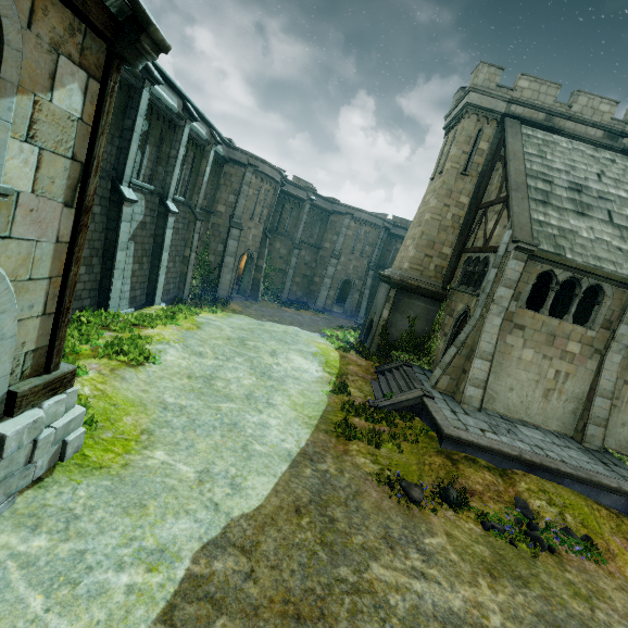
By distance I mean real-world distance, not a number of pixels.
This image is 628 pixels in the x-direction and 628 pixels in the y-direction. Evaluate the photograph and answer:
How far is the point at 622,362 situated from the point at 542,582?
35.1 ft

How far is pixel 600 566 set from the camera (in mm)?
8856

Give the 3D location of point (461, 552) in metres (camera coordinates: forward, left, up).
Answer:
(7.85, -3.22, -5.22)

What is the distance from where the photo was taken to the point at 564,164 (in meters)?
16.9

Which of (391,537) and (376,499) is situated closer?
(391,537)

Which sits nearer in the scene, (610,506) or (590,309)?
(610,506)

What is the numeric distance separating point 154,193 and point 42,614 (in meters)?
15.3

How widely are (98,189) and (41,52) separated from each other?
9423 millimetres

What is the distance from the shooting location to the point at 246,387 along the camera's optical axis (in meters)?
12.3

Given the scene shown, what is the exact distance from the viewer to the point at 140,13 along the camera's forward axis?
4.64 metres

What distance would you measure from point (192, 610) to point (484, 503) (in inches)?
311

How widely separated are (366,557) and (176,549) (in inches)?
139

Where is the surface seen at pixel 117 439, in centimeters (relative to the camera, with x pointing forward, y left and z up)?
(769, 433, -276)

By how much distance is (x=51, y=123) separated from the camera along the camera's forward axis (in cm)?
446

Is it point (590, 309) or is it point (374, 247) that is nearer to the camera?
point (590, 309)

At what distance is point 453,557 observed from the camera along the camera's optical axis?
767 centimetres

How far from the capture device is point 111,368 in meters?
9.96

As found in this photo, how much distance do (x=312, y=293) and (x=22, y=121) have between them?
30.5 metres

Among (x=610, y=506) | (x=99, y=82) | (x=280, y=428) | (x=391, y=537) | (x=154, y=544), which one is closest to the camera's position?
(x=99, y=82)

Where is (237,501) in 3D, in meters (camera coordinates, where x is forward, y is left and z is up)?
(7.14, 1.56, -3.78)

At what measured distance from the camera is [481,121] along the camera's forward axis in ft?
60.2

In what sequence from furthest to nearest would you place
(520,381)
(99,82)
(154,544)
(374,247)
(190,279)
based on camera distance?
(374,247), (190,279), (520,381), (154,544), (99,82)

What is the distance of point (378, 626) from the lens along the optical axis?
5620 mm
